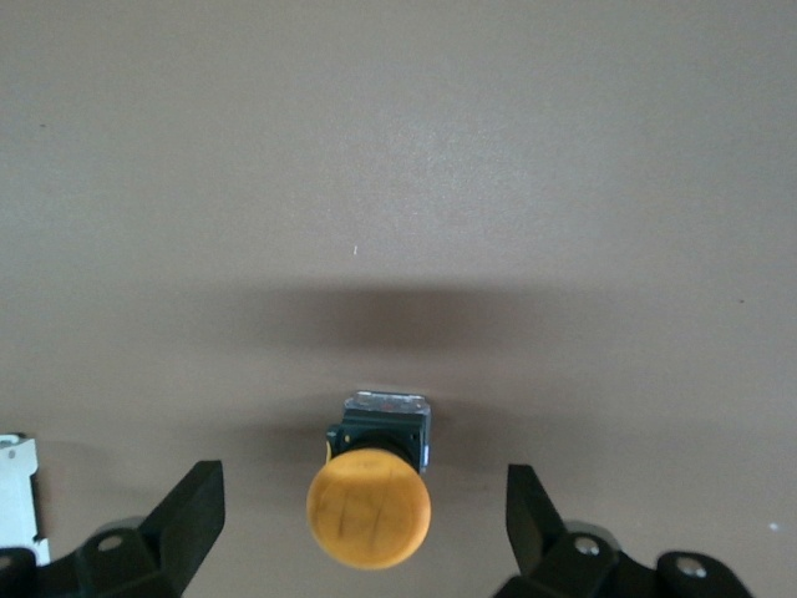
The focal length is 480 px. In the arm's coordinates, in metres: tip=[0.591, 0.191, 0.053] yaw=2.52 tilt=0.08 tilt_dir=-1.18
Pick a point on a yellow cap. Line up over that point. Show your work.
Yellow cap: at (369, 505)
Going straight down, the gripper lands at: (369, 476)
Offset right in the image: about 0.002 m
Offset up in the image: about 0.000 m
Image right, in the arm's axes = (cos(yaw), sin(yaw)) = (cos(2.52), sin(2.52)) = (-0.813, 0.582)
Image up, in the arm's axes = (-sin(yaw), cos(yaw)) = (-0.582, -0.813)
Move = offset right * image right + offset up * image up = 0.002 * (-0.813, 0.582) + 0.000 * (-0.582, -0.813) = (-0.002, 0.001) m
Goal = tip + move = (0.591, 0.191) + (-0.002, 0.001) = (0.589, 0.192) m
Length of the move = sqrt((-0.002)^2 + 0.001^2) = 0.002 m
Lined up already (within 0.02 m)? 0.002 < 0.02, so yes
